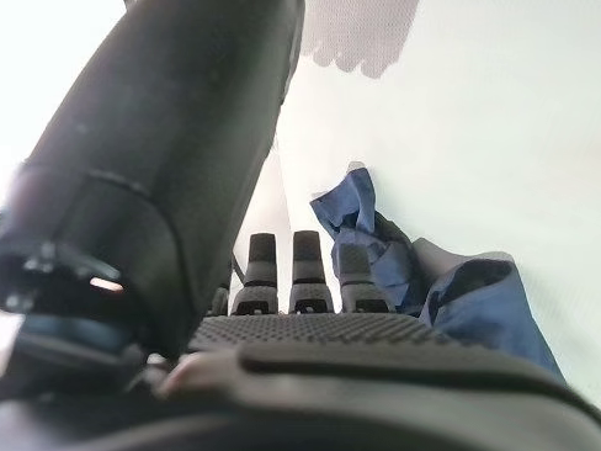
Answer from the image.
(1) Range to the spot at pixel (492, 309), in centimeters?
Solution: 37.7 centimeters
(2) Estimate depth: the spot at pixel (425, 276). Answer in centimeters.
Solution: 50.3 centimeters
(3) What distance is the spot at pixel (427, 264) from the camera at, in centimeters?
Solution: 49.3 centimeters
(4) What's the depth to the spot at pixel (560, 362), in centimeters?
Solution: 40.4 centimeters
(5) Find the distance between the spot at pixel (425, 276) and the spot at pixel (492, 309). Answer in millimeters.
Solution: 128 millimeters
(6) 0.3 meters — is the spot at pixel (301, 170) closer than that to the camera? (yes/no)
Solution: no
